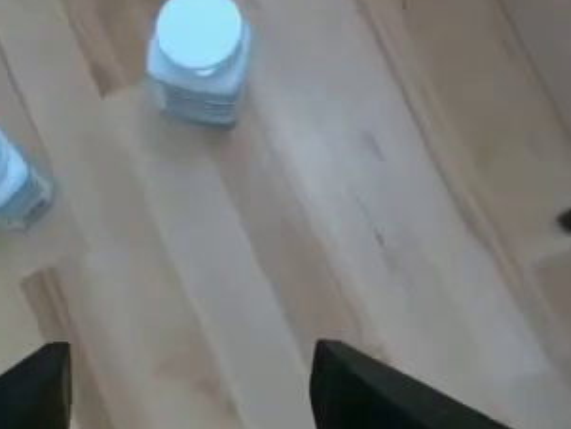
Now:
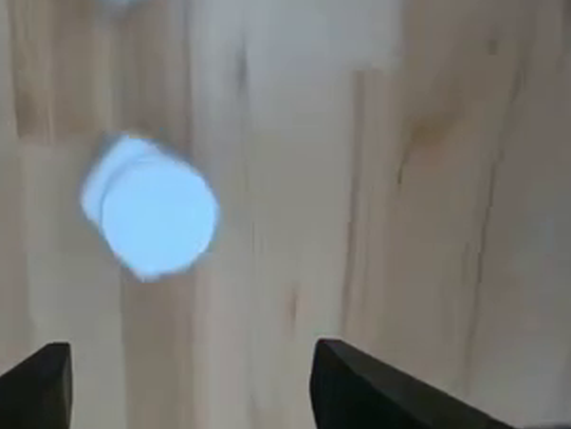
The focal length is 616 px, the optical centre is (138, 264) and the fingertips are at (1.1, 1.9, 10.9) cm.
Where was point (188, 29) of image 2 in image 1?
out of view
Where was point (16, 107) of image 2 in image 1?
[93, 76]
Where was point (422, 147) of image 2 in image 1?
out of view
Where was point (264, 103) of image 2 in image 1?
out of view
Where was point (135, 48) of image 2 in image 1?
out of view
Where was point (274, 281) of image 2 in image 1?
[338, 115]
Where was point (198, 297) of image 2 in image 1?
[276, 145]
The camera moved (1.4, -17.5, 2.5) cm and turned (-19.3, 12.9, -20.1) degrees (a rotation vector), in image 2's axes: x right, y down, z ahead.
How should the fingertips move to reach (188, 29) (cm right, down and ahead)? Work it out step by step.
Same point in image 1: out of view, so can't triangulate
Depth by eye ≈ 27.3 cm
Right of the camera = (x - centre x) × depth / focal length = (188 - 138) × 27.3 / 616 = 2.2 cm
Down from the camera = (y - centre y) × depth / focal length = (29 - 264) × 27.3 / 616 = -10.4 cm
Offset = (right, down, depth) - fingertips = (2.2, -10.4, 27.3) - (1.1, 1.9, 10.9) = (1.1, -12.3, 16.4) cm
If I closed now, would that point be between the fingertips? no
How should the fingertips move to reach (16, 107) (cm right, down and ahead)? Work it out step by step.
Same point in image 1: (93, 76)
Lens distortion: small
Without the rotation = (93, 76) rotated by (19.3, -12.9, 20.1) degrees = (54, -229)
Shift in y = -229 - 107 = -336 px
Pixels from centre = -229 - 264 = -493 px
Depth = (focal length × move down - pixels from centre × move ahead) / shift = (616 × (-17.5) - (-493) × 2.5) / (-336) = (-10780 - (-1232.5)) / (-336) = -9547.5 / (-336) = 28.4 cm
Right of the camera = (x - centre x) × depth / focal length = (16 - 138) × 28.4 / 616 = -5.6 cm
Down from the camera = (y - centre y) × depth / focal length = (107 - 264) × 28.4 / 616 = -7.2 cm
Offset = (right, down, depth) - fingertips = (-5.6, -7.2, 28.4) - (1.1, 1.9, 10.9) = (-6.7, -9.1, 17.5) cm
If I closed now, would that point be between the fingertips? no
